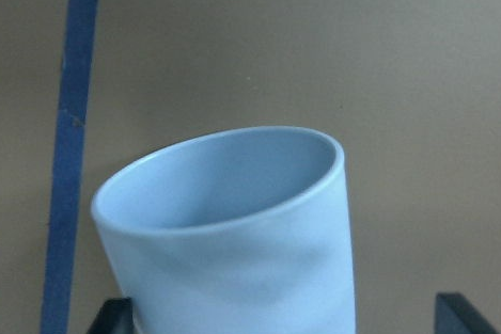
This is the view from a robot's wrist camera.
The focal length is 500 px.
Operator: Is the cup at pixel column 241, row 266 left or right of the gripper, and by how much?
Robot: Relative to the jaws, the side-to-side position of the cup at pixel column 241, row 266 is 0.012m left.
